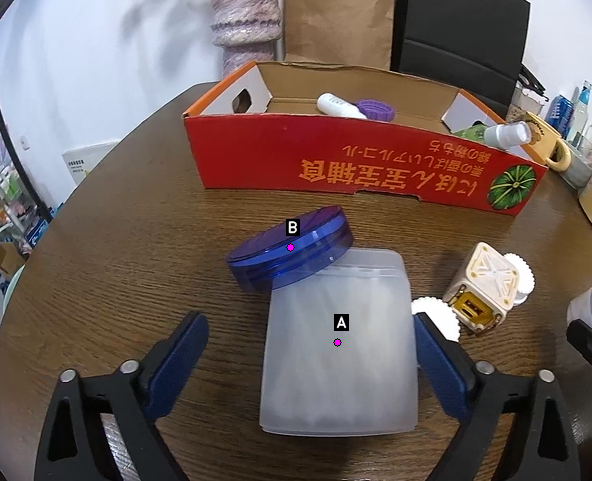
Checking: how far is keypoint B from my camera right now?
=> It's roughly 10.2 centimeters from the lens.
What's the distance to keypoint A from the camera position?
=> Roughly 9.2 centimeters.
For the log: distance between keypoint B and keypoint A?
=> About 4.2 centimeters, straight-line.
